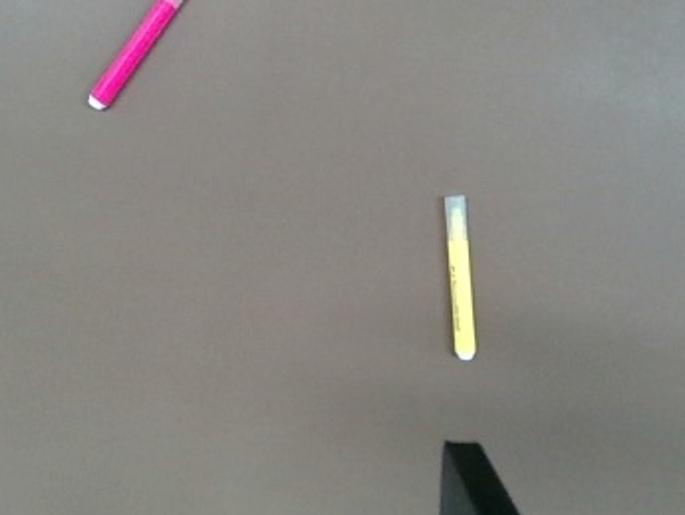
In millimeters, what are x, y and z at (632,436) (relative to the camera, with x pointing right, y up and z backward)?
(238, -146, -675)

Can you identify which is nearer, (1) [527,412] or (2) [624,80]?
(2) [624,80]

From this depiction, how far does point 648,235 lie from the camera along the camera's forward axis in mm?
638

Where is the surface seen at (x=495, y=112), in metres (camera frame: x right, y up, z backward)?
(0.118, 0.114, -0.604)

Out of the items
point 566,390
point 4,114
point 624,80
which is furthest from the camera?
point 566,390

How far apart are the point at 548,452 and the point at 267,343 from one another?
9.93 inches

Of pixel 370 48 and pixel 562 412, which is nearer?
pixel 370 48

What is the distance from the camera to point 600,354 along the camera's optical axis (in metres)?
0.657

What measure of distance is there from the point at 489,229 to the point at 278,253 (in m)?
0.168

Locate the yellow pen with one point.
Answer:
(463, 277)

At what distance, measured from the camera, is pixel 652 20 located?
0.599 meters

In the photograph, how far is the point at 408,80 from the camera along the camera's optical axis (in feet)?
1.943

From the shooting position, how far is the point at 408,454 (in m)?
0.661

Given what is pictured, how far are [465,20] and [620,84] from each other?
13.2 cm

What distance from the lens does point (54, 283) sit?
0.601 m

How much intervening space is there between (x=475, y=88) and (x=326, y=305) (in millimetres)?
207

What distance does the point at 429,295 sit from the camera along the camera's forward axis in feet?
2.075

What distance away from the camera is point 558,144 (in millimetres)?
614
